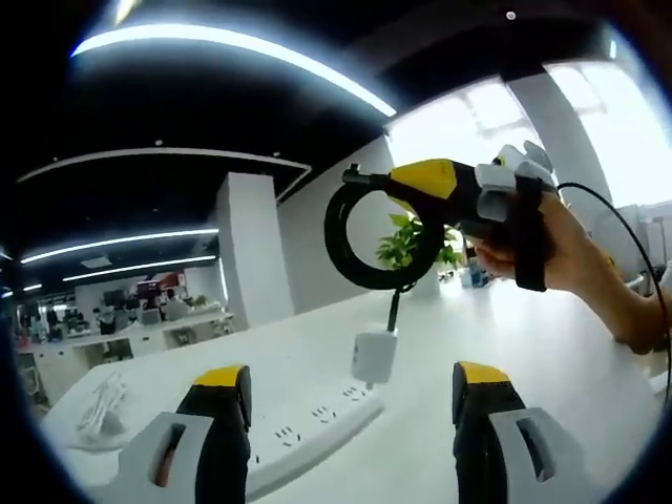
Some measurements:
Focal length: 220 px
The estimated depth of the point at x=405, y=363 from the camera is 0.32 meters.
The scene depth at the point at x=476, y=153 is 1.80 meters.
In camera coordinates, the point at x=366, y=86 has a depth of 1.61 meters.
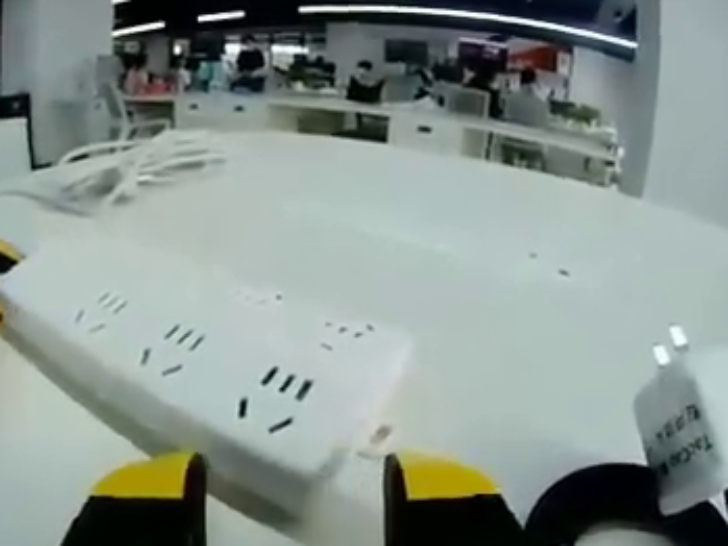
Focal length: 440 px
The estimated depth of the point at x=322, y=505 from the camera is 0.13 meters.
The scene depth at the point at x=480, y=501 is 0.09 meters.
In camera coordinates, the point at x=36, y=434 has a depth of 0.13 meters.
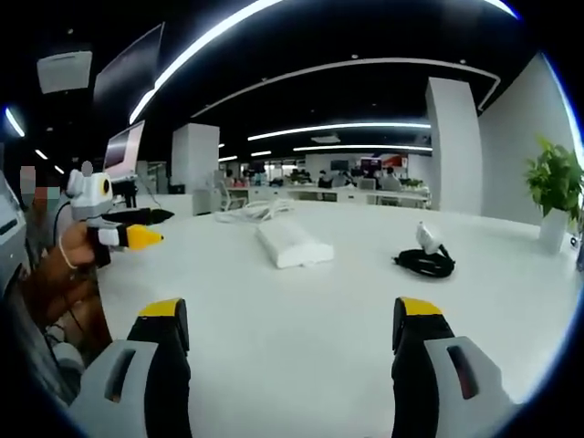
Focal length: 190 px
The estimated depth of the point at x=328, y=160 from the camera is 4.92 meters.
The scene depth at the point at x=345, y=204 is 1.03 meters.
In camera coordinates, the point at x=222, y=357 has a depth of 0.12 meters.
